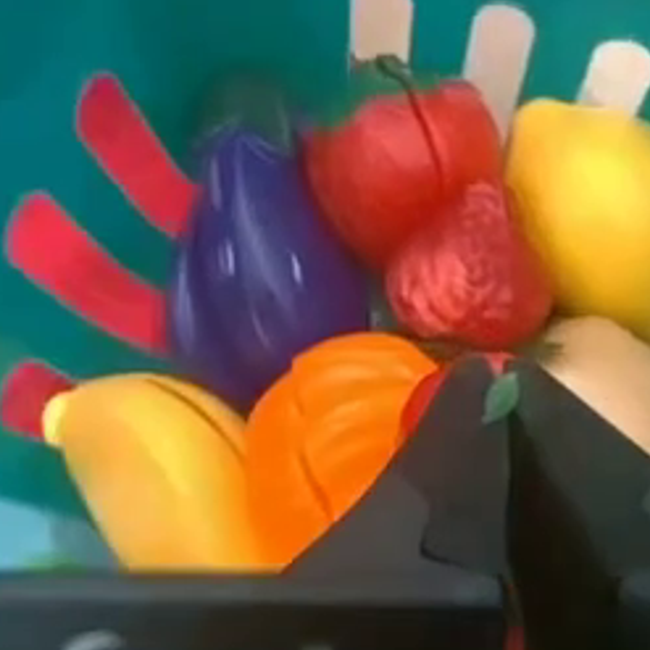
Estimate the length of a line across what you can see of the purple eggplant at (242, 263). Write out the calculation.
True size ≈ 3.8 cm
Edge pixels: (169, 307), (321, 218)
Size in pixels = √((321 - 169)² + (307 - 218)²) = 176 px
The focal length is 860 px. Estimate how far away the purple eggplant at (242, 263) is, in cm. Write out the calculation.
Depth = focal length · true size / size in pixels = 860 · 3.8 / 176 = 18.6 cm
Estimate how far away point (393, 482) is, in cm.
7.3
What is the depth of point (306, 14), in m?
0.186
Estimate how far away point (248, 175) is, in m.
0.179
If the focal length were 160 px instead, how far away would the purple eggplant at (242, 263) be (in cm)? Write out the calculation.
Depth = focal length · true size / size in pixels = 160 · 3.8 / 176 = 3.5 cm
